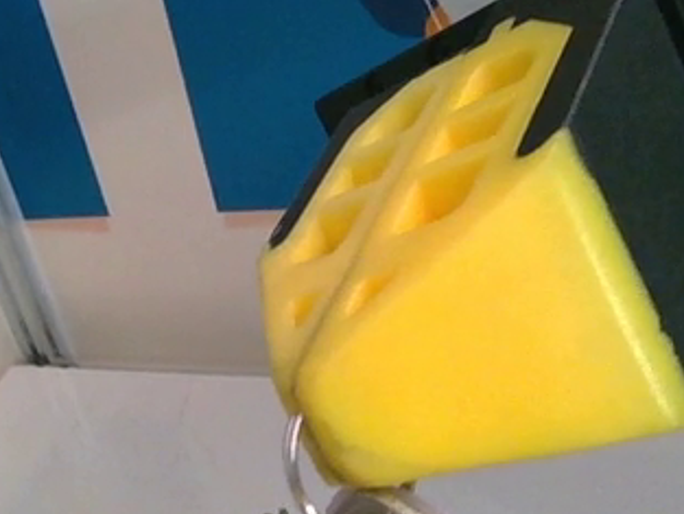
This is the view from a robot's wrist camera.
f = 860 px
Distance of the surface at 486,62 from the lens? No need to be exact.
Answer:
0.12 m
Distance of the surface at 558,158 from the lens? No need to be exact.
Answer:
0.09 m
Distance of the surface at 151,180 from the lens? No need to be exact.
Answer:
0.75 m
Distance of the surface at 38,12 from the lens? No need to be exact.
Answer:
0.70 m
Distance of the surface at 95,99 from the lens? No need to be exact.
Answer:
0.72 m
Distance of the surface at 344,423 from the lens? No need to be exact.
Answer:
0.09 m
